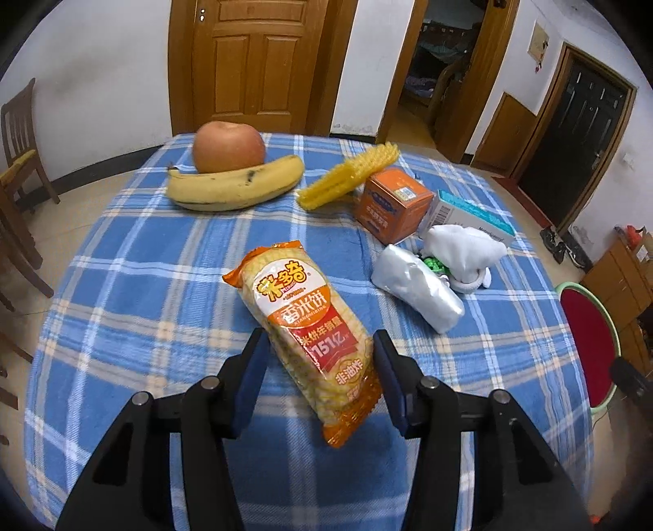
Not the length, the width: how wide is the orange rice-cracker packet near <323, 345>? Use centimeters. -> 4.1
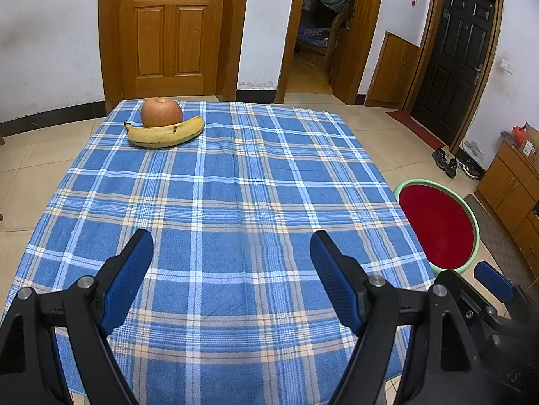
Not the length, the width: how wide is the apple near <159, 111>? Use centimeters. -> 7.2
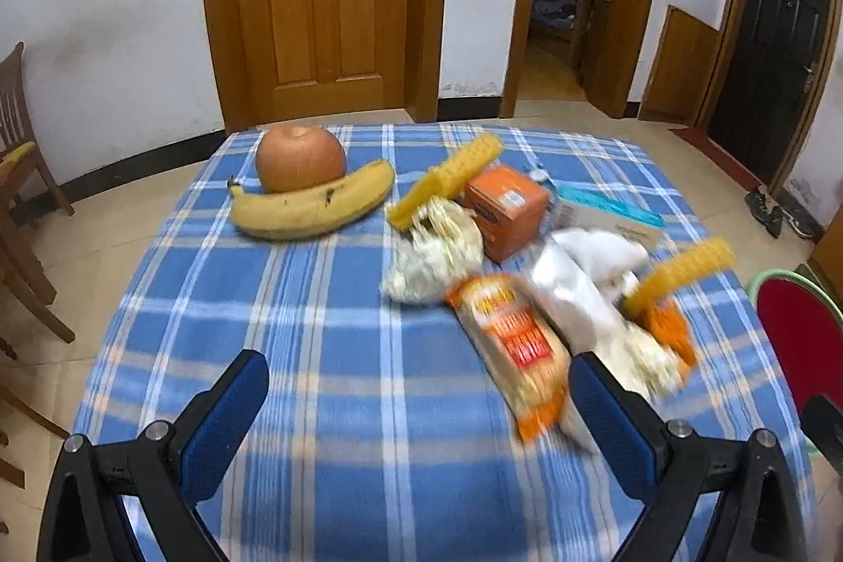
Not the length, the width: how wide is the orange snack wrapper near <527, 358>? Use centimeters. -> 4.3
